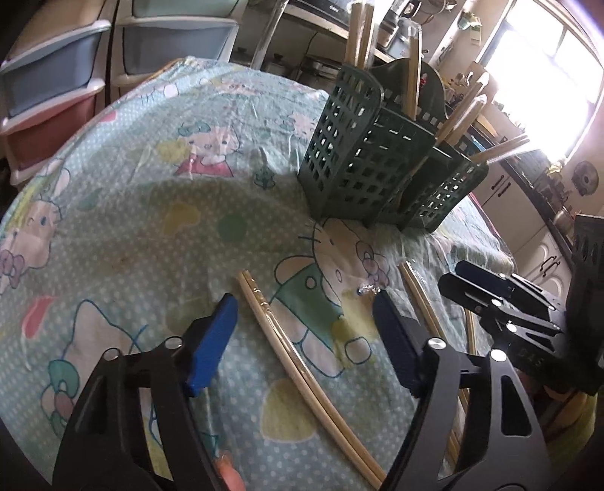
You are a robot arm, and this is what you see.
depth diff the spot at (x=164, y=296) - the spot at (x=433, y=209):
-5 inches
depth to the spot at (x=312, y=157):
8 inches
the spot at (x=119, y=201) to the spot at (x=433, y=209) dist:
12 inches
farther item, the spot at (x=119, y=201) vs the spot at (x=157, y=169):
The spot at (x=157, y=169)
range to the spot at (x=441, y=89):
7 inches
